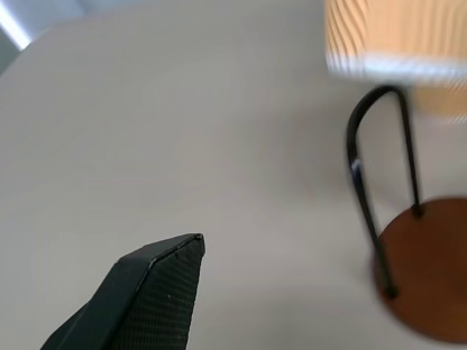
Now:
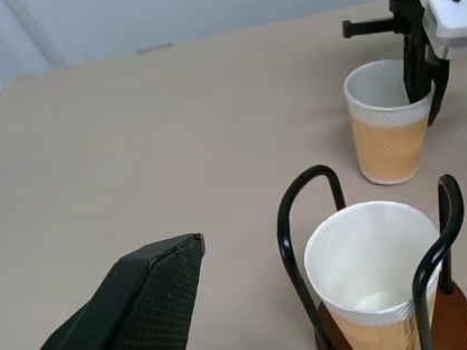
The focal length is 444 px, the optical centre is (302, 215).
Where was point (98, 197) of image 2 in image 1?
[140, 139]
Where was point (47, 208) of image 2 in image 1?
[90, 150]
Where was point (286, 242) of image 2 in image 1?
[354, 165]
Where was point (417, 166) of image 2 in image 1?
out of view
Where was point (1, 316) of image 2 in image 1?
[51, 256]
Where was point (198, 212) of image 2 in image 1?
[244, 152]
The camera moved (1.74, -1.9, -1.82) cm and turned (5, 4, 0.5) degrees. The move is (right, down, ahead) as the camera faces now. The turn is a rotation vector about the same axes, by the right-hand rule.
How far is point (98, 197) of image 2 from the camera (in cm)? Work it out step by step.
Same point in image 1: (140, 139)
Lens distortion: small
Corrected for the turn = (140, 139) rotated by (-5, -4, -0.5) degrees = (105, 178)
Shift in y = 178 - 197 = -19 px
Pixels from centre = 178 - 215 = -37 px
Depth = (focal length * move down - pixels from centre * move ahead) / shift = (444 * (-1.9) - (-37) * (-1.82)) / (-19) = (-843.6 - 67.34) / (-19) = -910.94 / (-19) = 47.9 cm
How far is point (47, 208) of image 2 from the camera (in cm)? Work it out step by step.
Same point in image 1: (90, 150)
Lens distortion: small
Corrected for the turn = (90, 150) rotated by (-5, -4, -0.5) degrees = (52, 190)
Shift in y = 190 - 208 = -18 px
Pixels from centre = 190 - 215 = -25 px
Depth = (focal length * move down - pixels from centre * move ahead) / shift = (444 * (-1.9) - (-25) * (-1.82)) / (-18) = (-843.6 - 45.5) / (-18) = -889.1 / (-18) = 49.4 cm
